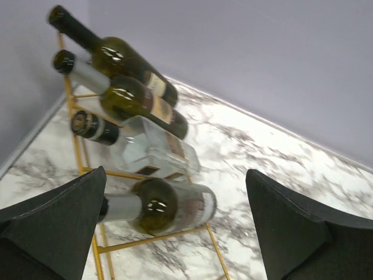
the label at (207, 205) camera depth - 0.392 meters
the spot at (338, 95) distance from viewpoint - 0.544 meters
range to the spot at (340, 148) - 0.668 meters
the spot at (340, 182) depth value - 0.620 meters
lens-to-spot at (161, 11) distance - 0.512 meters
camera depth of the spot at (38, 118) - 0.495 meters
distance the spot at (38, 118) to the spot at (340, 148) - 0.770 meters
